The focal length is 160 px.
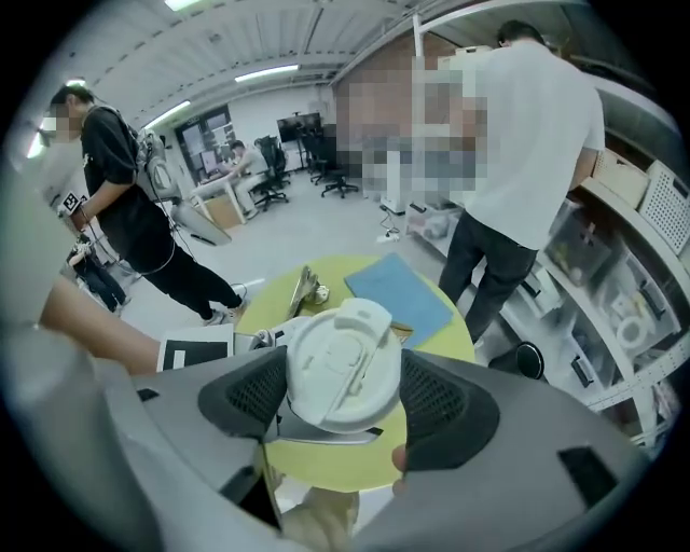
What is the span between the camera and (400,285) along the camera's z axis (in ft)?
1.184

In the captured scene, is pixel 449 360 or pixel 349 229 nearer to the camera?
pixel 449 360

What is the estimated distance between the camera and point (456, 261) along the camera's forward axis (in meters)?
0.644

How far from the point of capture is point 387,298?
13.59 inches

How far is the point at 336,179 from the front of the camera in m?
2.673

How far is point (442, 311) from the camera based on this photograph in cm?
30.8

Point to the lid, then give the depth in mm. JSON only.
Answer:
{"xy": [343, 361], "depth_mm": 89}

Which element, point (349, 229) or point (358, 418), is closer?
point (358, 418)

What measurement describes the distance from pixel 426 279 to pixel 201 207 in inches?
119.82

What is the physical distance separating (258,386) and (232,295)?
135.8cm

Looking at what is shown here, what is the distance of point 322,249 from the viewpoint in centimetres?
167.1

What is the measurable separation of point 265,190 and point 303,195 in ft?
2.319

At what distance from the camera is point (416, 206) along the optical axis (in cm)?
125.3

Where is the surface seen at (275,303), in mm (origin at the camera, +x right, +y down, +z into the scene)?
(-165, 74, 362)

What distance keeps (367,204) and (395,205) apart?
0.547 m

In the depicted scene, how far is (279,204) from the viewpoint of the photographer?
270.7cm

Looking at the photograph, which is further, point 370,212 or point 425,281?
point 370,212

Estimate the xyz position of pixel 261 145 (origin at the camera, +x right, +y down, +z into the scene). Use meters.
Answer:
(-1.473, -2.236, 2.238)
